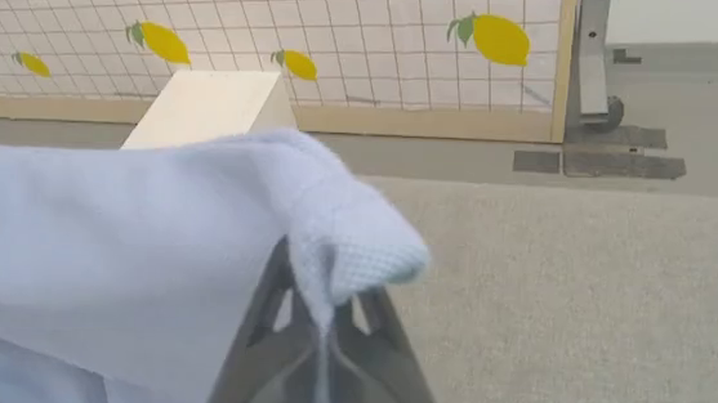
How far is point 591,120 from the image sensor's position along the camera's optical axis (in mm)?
1018

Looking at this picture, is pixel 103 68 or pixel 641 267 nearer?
pixel 641 267

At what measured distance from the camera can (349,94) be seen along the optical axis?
110.0 cm

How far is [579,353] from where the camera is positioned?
0.420 m

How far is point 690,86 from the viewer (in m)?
1.099

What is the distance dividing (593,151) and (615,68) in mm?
222

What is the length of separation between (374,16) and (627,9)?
0.417 m

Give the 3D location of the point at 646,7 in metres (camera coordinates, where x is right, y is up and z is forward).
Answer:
(0.458, 0.311, 1.049)

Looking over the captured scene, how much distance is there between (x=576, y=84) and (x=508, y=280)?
2.097 feet

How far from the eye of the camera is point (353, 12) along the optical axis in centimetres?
98.0

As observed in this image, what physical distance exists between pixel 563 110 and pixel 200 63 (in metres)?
0.625

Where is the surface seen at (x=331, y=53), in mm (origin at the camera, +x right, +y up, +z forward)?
(-44, 245, 1046)

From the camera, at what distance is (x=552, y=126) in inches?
41.11

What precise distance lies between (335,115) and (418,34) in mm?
233

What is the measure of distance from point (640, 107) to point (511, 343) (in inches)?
31.01

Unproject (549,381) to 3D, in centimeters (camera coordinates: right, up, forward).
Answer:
(11.8, -11.2, 40.8)

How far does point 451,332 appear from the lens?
1.443ft

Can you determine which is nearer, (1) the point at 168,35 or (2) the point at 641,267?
(2) the point at 641,267

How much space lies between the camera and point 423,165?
1.058 metres

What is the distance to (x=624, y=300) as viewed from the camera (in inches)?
17.46
